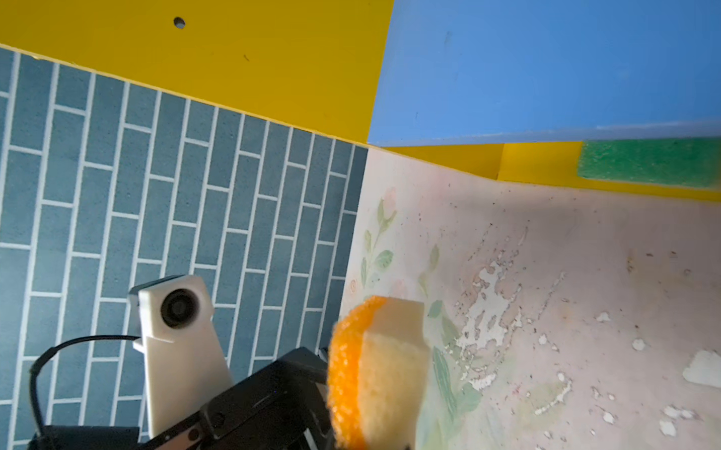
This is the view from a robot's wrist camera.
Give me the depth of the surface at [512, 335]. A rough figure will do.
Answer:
around 29 cm
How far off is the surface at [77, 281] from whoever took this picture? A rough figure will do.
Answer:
around 50 cm
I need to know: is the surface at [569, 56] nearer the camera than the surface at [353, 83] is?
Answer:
yes
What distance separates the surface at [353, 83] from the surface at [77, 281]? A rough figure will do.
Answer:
around 52 cm
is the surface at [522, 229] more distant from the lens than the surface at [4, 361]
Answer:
no
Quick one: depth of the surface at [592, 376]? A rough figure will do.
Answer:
around 23 cm
